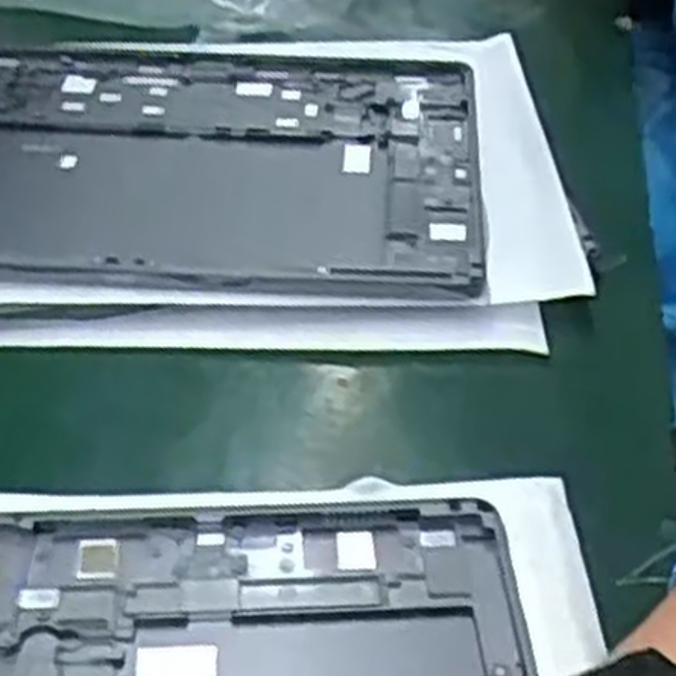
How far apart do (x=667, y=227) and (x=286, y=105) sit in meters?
0.329

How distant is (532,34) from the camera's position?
60.8 centimetres

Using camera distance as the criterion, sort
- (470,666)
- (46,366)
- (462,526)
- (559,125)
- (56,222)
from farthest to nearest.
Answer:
(559,125), (56,222), (46,366), (462,526), (470,666)

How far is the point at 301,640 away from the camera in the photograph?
0.318m

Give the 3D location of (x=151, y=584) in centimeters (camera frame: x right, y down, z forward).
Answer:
(-5.2, 6.8, 32.7)

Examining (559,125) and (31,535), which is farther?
(559,125)

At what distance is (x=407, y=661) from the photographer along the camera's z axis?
12.36 inches

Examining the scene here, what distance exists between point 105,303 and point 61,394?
1.53 inches

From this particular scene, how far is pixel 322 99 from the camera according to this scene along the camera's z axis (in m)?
0.533

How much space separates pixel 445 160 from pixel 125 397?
17.8 centimetres

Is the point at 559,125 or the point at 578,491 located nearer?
the point at 578,491

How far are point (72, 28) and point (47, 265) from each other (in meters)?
0.232

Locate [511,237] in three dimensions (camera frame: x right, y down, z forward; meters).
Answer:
(0.091, -0.053, 0.630)

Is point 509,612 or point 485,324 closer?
point 509,612

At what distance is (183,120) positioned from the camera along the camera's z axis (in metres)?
0.515

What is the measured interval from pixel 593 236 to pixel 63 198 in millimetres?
207

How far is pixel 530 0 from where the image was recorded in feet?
2.113

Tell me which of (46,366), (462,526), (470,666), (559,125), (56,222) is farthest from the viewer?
(559,125)

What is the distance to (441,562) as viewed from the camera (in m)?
0.336

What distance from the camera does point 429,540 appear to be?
34.2 cm

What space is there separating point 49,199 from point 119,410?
120mm

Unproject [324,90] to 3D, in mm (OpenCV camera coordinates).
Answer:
(-6, -111, 538)

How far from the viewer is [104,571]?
33.1 cm
